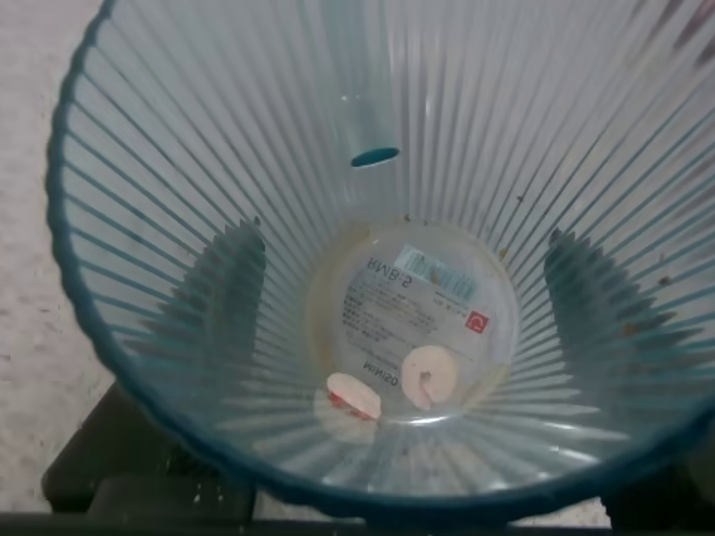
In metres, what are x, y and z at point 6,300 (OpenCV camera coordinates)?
(-0.181, 0.017, 0.247)

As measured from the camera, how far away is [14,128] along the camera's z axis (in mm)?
272

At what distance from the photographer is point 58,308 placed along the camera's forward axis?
9.64 inches

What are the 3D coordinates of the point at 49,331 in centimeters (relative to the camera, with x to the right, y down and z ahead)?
(-15.6, 3.2, 24.2)

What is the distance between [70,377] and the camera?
0.236 m

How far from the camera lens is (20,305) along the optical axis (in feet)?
0.807

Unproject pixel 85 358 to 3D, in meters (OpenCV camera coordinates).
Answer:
(-0.135, 0.045, 0.238)

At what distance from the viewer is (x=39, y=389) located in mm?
235

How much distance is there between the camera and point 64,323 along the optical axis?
24.3 centimetres

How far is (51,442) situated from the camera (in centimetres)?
22.9

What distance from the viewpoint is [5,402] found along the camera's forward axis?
23.4 centimetres

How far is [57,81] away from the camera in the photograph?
27.9 cm
